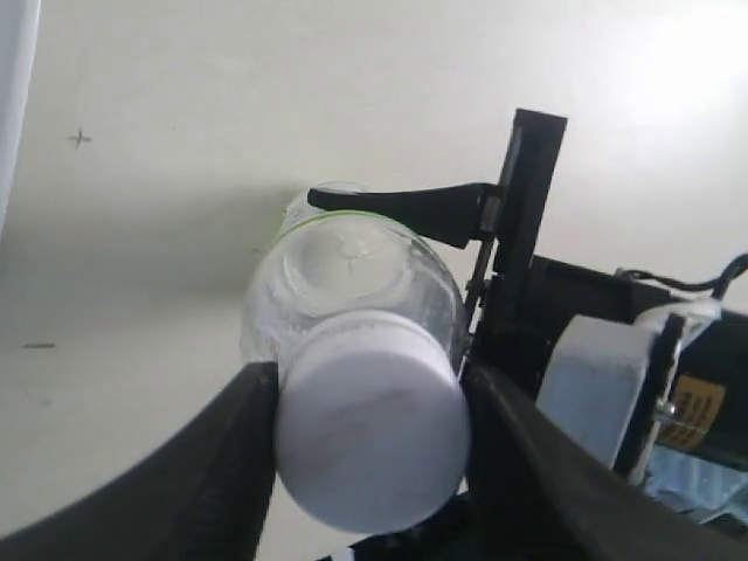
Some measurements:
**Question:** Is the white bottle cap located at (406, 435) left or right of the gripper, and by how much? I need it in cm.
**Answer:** Right 0.4 centimetres

